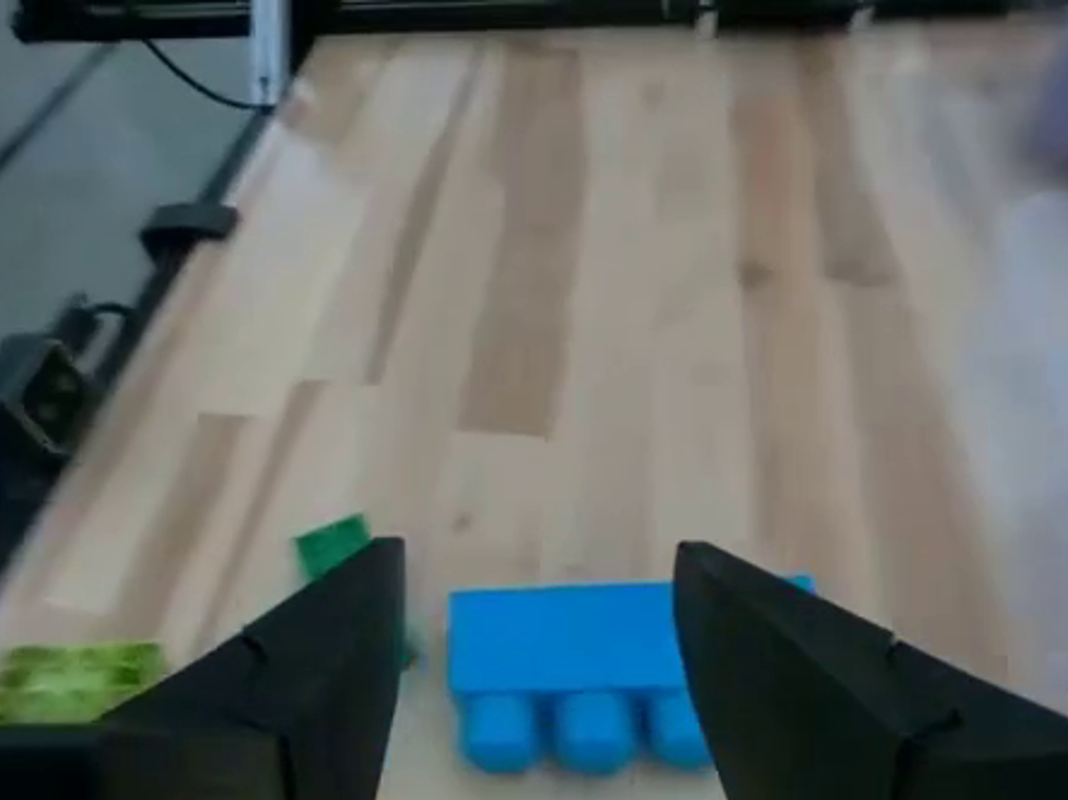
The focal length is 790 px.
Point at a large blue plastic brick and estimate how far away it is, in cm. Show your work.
Position in the image: (567, 678)
Endpoints: (571, 587), (581, 770)
Size in the image = sqrt((581 - 571)^2 + (770 - 587)^2) = 183 px
Physical size: about 6.1 cm
Distance from the camera = focal length * physical size / size in the image = 790 * 6.1 / 183 = 26.3 cm
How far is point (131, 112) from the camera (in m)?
2.385
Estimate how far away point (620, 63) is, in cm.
57.3
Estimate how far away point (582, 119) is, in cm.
53.2
